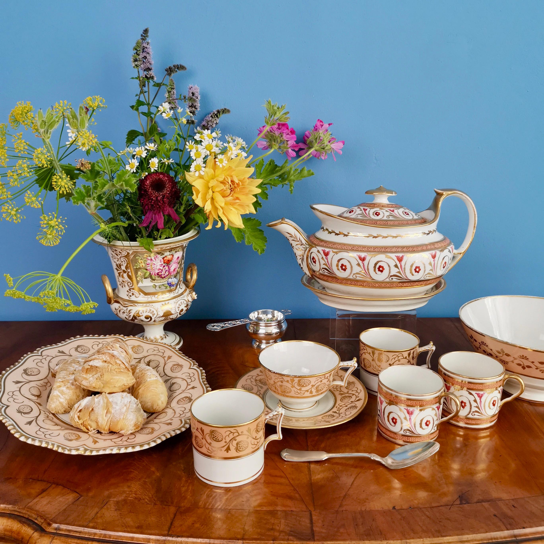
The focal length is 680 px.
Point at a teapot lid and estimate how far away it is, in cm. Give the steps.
Pixel: (382, 211)
Opposite edges: (340, 213), (426, 220)
Size in pixels = sqrt((426 - 340)**2 + (220 - 213)**2) = 86 px
Physical size ~ 10.6 cm
Distance = focal length * physical size / size in pixels = 680 * 10.6 / 86 = 83.8 cm
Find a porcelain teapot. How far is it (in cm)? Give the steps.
Pixel: (377, 245)
Opposite edges: (293, 250), (471, 240)
Size in pixels = sqrt((471 - 293)**2 + (250 - 240)**2) = 178 px
Physical size ~ 21.6 cm
Distance = focal length * physical size / size in pixels = 680 * 21.6 / 178 = 82.5 cm
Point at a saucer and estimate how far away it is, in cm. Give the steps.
Pixel: (370, 301)
Opposite edges: (302, 284), (441, 290)
Size in pixels = sqrt((441 - 302)**2 + (290 - 284)**2) = 139 px
Physical size ~ 17.5 cm
Distance = focal length * physical size / size in pixels = 680 * 17.5 / 139 = 85.6 cm
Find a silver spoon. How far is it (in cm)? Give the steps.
Pixel: (389, 461)
Opposite edges: (282, 457), (437, 450)
Size in pixels = sqrt((437 - 282)**2 + (457 - 450)**2) = 155 px
Physical size ~ 15.7 cm
Distance = focal length * physical size / size in pixels = 680 * 15.7 / 155 = 68.9 cm
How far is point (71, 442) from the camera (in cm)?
66.9
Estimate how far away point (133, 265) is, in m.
0.83
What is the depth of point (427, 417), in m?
0.70
